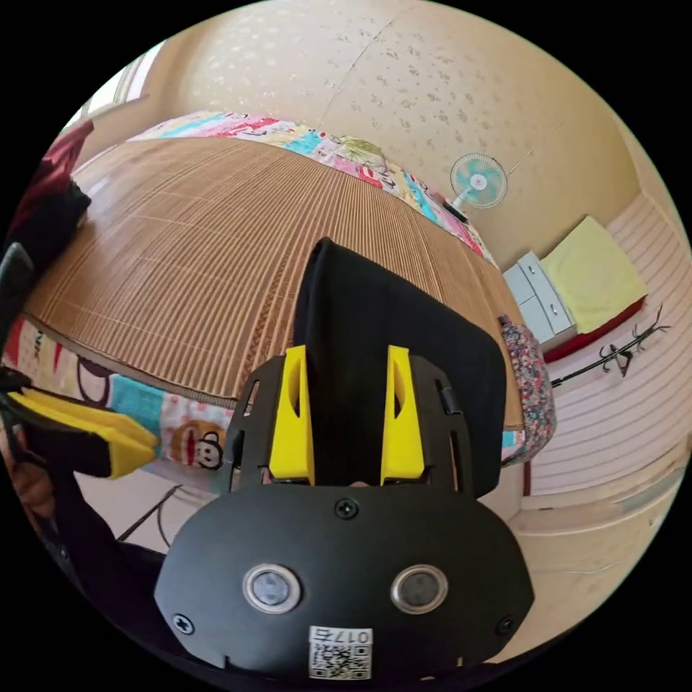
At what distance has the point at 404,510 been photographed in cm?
4.3

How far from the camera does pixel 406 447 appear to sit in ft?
0.216

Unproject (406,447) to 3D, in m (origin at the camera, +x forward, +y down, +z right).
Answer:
(0.066, 0.033, 0.021)

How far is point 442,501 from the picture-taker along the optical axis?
0.044 m

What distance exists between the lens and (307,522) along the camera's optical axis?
41 millimetres

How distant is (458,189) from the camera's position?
0.901 m

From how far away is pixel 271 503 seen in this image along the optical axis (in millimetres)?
44

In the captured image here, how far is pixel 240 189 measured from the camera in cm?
29.6

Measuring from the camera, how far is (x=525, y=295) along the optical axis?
128.3 centimetres

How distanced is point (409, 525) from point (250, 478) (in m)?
0.051

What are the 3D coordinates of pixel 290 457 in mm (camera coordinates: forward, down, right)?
(63, 36, -20)

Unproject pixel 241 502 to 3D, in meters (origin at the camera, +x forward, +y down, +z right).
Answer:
(0.043, 0.042, -0.030)

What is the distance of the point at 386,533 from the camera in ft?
0.126

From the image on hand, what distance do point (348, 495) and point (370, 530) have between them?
11mm
